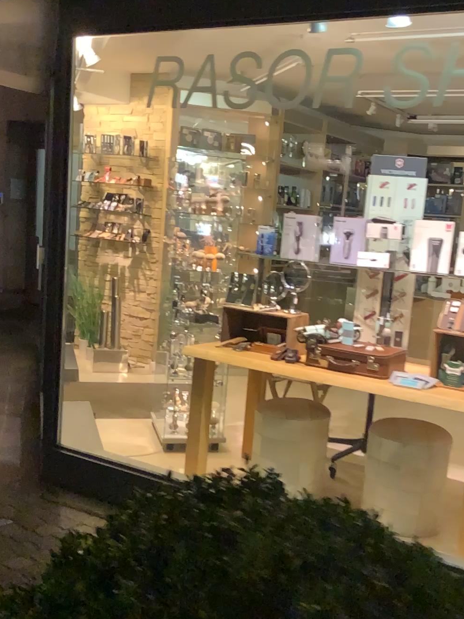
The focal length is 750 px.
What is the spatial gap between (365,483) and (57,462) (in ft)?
5.16

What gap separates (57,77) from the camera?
3698mm

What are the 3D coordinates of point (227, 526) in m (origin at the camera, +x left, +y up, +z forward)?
(0.01, -0.33, 1.14)

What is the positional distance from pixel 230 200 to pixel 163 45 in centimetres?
125

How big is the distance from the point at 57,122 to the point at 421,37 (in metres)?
1.80

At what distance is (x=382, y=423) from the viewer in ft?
12.1

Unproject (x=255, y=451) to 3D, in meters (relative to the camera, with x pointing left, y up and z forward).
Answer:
(-0.12, -0.73, 3.87)

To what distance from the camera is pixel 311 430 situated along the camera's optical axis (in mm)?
3924

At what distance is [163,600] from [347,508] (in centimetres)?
47

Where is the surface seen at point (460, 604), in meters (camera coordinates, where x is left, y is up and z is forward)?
(-0.35, -0.45, 1.13)

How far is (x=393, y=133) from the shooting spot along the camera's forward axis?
294cm

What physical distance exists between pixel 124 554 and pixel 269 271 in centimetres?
306

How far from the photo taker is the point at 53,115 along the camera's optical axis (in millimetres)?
3732

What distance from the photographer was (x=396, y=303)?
3.85 metres

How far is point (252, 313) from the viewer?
161 inches

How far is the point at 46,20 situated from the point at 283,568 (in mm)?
3335

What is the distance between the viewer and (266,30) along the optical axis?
3.11 metres

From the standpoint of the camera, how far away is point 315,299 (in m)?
4.36
